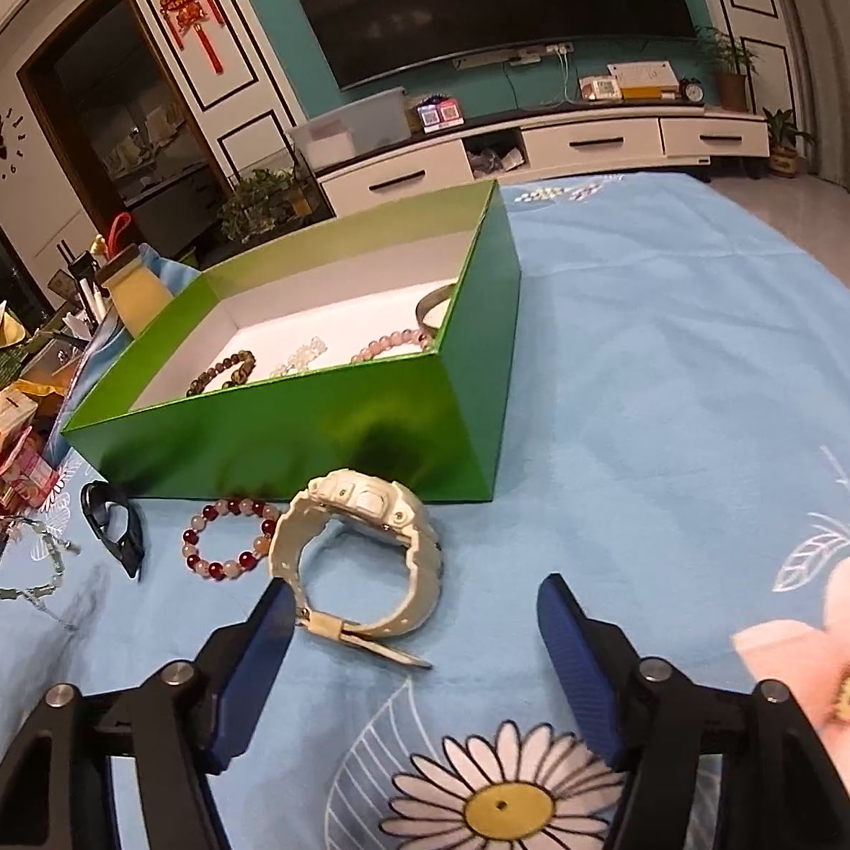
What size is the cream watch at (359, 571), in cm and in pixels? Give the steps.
True span ≈ 5.7 cm
Opposite edges: (340, 641), (385, 481)
Span in the image = √((385 - 340)² + (641 - 481)²) = 166 px
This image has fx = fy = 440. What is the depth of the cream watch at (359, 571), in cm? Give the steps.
Distance = focal length × true span / span in the image = 440 × 5.7 / 166 = 15.1 cm
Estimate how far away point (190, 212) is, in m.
2.818
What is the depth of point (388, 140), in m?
1.389
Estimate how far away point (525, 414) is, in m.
0.202
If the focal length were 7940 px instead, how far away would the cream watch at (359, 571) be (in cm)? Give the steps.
Distance = focal length × true span / span in the image = 7940 × 5.7 / 166 = 272.6 cm
